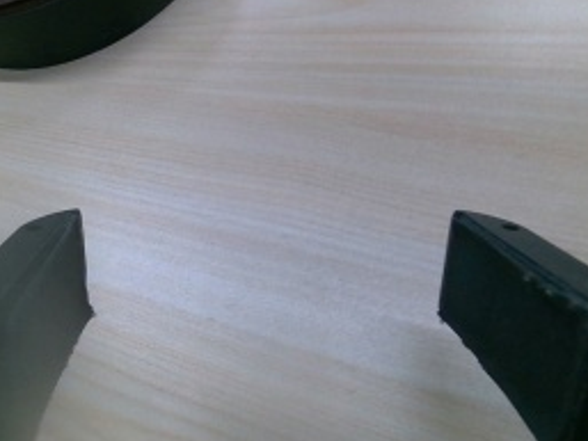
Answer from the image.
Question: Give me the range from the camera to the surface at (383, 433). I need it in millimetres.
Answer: 129 mm

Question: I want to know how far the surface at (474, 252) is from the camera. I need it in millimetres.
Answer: 94 mm

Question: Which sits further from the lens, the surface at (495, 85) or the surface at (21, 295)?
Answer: the surface at (495, 85)

